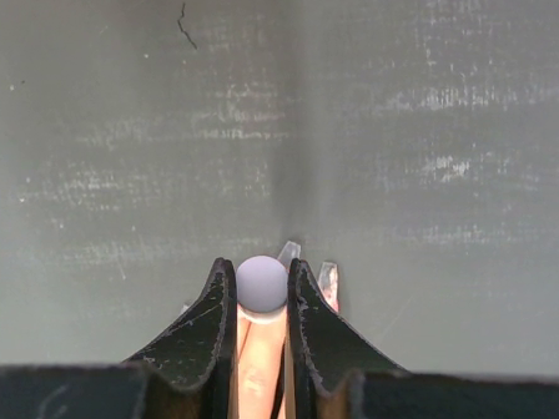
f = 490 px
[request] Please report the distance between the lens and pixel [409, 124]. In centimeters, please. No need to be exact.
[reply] 18 centimeters
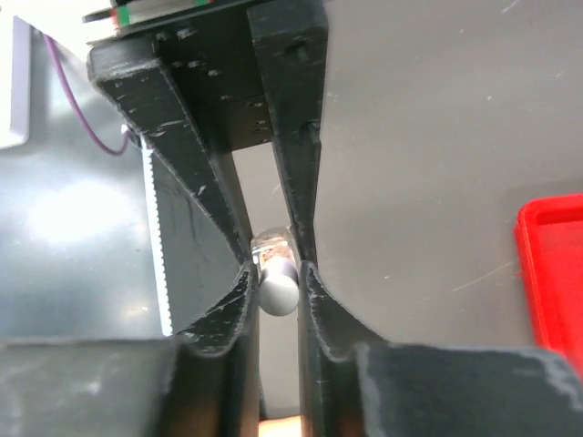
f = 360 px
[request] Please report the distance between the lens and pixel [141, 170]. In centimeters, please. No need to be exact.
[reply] 56 centimeters
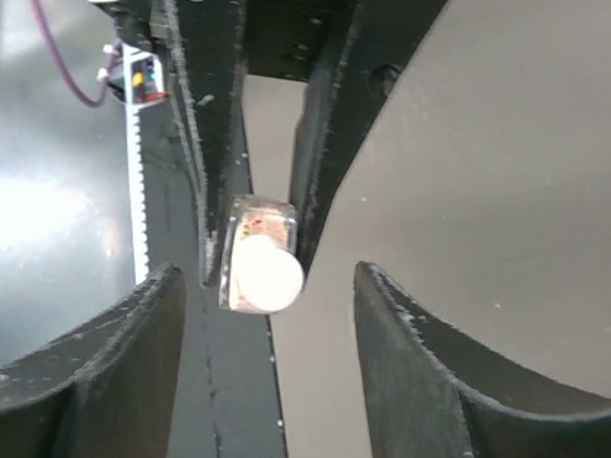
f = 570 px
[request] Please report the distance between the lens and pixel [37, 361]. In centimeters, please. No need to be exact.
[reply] 9 centimeters
